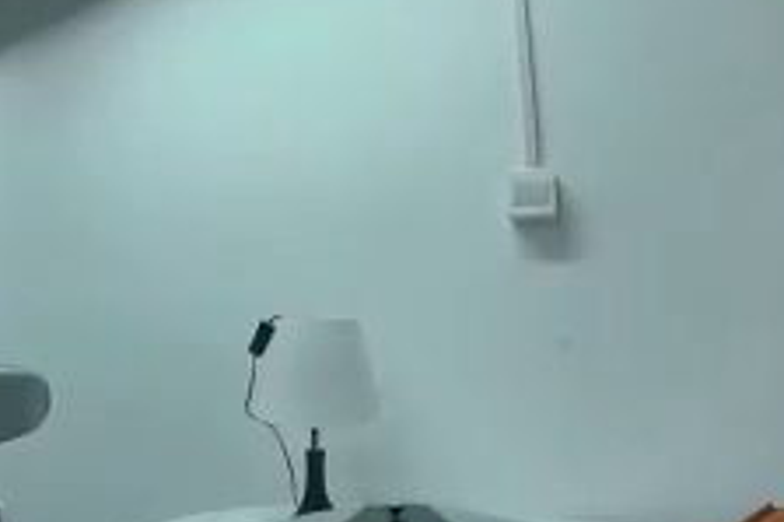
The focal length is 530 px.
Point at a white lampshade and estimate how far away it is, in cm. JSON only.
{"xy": [320, 383], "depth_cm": 81.4}
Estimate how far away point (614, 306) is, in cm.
87.7
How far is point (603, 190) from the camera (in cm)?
91.4
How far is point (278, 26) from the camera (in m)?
1.260
